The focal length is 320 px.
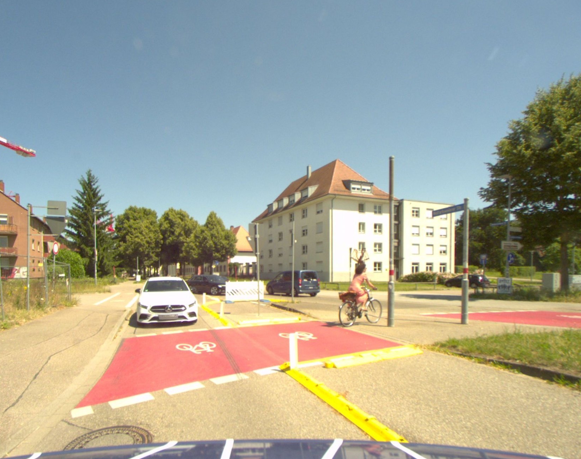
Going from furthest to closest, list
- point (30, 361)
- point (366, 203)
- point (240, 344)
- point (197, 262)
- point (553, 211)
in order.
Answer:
point (197, 262) > point (366, 203) > point (553, 211) > point (240, 344) > point (30, 361)

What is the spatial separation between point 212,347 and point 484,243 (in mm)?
85552

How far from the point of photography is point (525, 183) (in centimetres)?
2126

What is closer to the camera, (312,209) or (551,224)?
(551,224)

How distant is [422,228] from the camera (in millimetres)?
52967

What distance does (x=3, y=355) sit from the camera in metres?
5.16

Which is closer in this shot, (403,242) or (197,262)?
(403,242)

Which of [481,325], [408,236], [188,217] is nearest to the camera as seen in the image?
[481,325]

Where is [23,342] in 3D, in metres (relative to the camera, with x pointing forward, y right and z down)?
(6.09, -6.13, 2.53)

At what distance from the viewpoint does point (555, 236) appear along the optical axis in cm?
2179

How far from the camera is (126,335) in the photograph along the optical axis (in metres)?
7.72

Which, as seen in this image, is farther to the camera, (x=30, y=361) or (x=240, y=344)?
(x=240, y=344)

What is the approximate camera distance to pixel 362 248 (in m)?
47.3

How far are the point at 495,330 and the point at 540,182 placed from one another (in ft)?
48.2

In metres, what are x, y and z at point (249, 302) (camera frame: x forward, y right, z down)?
(16.81, -2.32, 3.93)

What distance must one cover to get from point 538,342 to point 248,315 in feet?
25.8

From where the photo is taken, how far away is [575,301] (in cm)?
1847

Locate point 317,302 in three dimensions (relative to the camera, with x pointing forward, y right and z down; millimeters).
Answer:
(17726, 1332, 3990)

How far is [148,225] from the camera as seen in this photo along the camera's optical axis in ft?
217

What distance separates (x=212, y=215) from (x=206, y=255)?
21.0 ft

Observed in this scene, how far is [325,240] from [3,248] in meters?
40.8

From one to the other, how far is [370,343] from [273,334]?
236 centimetres

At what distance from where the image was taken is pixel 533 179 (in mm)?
21103
